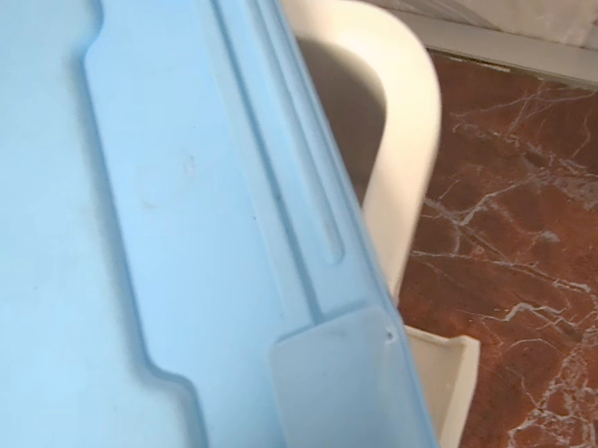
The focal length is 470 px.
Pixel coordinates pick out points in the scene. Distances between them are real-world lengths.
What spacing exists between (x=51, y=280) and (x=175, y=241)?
0.035 metres

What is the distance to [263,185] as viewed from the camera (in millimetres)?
108

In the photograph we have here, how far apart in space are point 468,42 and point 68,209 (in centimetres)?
29.3

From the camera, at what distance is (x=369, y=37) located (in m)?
0.137

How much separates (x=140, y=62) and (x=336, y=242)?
0.075m

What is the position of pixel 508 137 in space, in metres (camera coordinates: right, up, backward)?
(0.128, 0.047, -0.294)

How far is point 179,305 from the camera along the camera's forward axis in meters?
0.109

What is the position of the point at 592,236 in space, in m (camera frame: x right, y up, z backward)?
(0.165, -0.008, -0.263)

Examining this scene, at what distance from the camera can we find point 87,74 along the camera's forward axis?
0.139 m

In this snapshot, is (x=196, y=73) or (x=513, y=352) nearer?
(x=196, y=73)

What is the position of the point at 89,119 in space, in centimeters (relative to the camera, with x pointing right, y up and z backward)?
(-5.6, 2.5, -13.3)

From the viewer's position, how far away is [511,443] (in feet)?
0.780

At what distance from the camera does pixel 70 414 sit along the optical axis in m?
0.107

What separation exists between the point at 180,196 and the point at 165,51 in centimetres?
3.9

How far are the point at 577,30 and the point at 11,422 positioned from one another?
35.6cm

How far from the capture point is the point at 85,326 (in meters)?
0.113

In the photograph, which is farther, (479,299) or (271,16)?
(479,299)

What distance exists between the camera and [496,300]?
0.265 metres

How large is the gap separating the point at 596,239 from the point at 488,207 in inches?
2.35

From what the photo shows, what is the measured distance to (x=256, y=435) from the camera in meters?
0.094

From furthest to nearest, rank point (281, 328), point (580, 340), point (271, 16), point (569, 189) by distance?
point (569, 189) → point (580, 340) → point (271, 16) → point (281, 328)

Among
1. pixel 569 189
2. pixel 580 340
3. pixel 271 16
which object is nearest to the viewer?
pixel 271 16

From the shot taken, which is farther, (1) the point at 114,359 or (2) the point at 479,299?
(2) the point at 479,299
